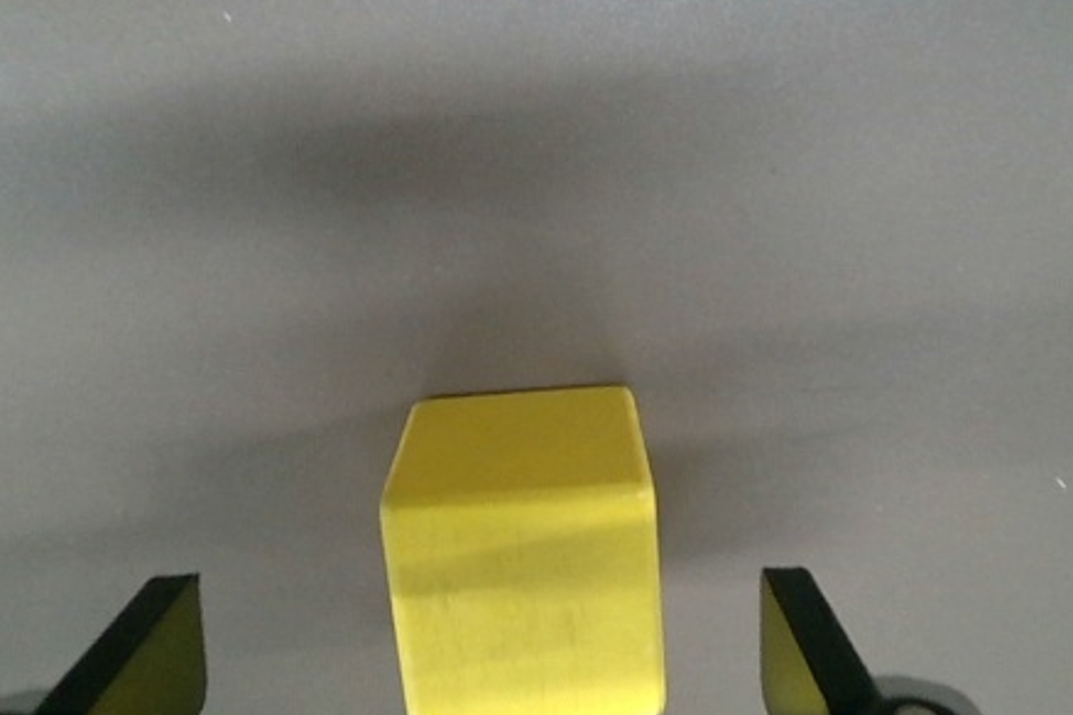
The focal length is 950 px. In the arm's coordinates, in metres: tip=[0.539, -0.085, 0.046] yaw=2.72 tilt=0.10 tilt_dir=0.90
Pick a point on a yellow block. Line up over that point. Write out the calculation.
Yellow block: pixel (520, 527)
Spot straight below the gripper: (485, 563)
Gap right in the picture ≈ 0.007 m
Gap up in the picture ≈ 0.007 m
Picture right, in the arm's axes = (cos(yaw), sin(yaw)) = (cos(2.72), sin(2.72)) = (-0.912, 0.409)
Picture up, in the arm's axes = (-sin(yaw), cos(yaw)) = (-0.409, -0.912)
Move = gap right × picture right + gap up × picture up = 0.007 × (-0.912, 0.409) + 0.007 × (-0.409, -0.912) = (-0.009, -0.004) m
Goal = tip + move = (0.539, -0.085) + (-0.009, -0.004) = (0.530, -0.089) m
Distance to move = √((-0.009)² + (-0.004)²) = 0.010 m
Lined up to begin with (within 0.02 m)? 0.010 < 0.02, so yes
